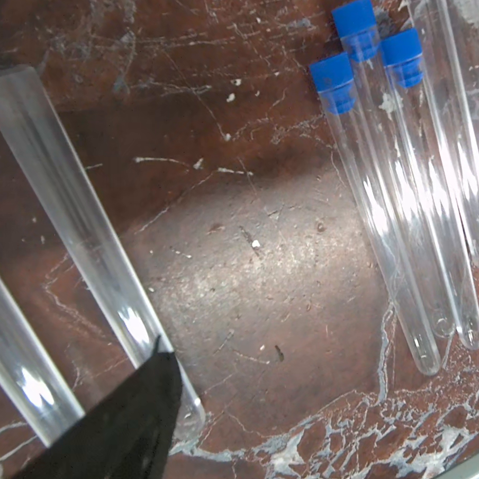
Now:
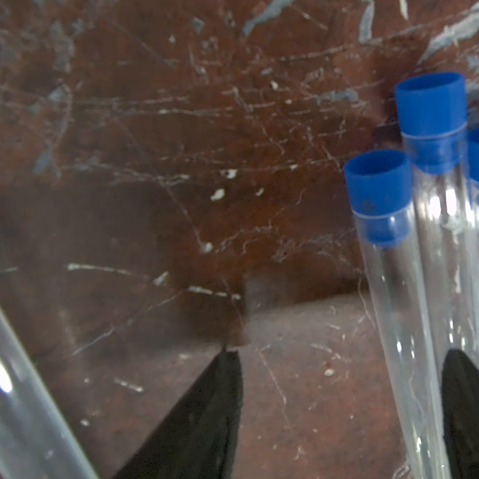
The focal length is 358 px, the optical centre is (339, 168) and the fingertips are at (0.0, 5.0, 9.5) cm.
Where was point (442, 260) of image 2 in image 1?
[383, 132]
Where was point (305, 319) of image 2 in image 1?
[299, 188]
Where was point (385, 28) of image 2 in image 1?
out of view
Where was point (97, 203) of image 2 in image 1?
[153, 110]
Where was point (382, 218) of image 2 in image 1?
[336, 88]
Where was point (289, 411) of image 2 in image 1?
[298, 267]
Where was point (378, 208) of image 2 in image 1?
[333, 82]
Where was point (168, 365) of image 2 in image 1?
[208, 233]
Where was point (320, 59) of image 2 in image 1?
[284, 1]
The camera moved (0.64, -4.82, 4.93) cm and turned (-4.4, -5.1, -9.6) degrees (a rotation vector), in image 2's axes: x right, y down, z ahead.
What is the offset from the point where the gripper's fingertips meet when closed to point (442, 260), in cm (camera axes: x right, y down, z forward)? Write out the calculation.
In image 1: (383, 132)
Lens distortion: small
With the camera's turn undone = (383, 132) rotated by (4.4, 5.1, 9.6) degrees = (424, 114)
Parallax in y = 114 - 260 = -146 px
Pixels from centre = 114 - 168 = -54 px
Depth = (focal length · move down - pixels from centre · move ahead) / parallax = (358 · (-4.82) - (-54) · 4.93) / (-146) = (-1725.56 - (-266.22)) / (-146) = -1459.34 / (-146) = 10.0 cm
Right of the camera ≈ 2.9 cm
Down from the camera ≈ 2.4 cm
From the fingertips = (right, down, depth) - fingertips = (2.9, 2.4, 10.0) - (0.0, 5.0, 9.5) = (2.9, -2.6, 0.5) cm
Between the fingers? no
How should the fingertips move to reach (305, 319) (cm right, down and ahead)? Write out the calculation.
In image 1: (299, 188)
Lens distortion: small
With the camera's turn undone = (299, 188) rotated by (4.4, 5.1, 9.6) degrees = (330, 156)
Parallax in y = 156 - 319 = -163 px
Pixels from centre = 156 - 168 = -12 px
Depth = (focal length · move down - pixels from centre · move ahead) / parallax = (358 · (-4.82) - (-12) · 4.93) / (-163) = (-1725.56 - (-59.16)) / (-163) = -1666.4 / (-163) = 10.2 cm
Right of the camera ≈ -1.0 cm
Down from the camera ≈ 4.0 cm
From the fingertips = (right, down, depth) - fingertips = (-1.0, 4.0, 10.2) - (0.0, 5.0, 9.5) = (-1.0, -1.0, 0.7) cm
Between the fingers? maybe
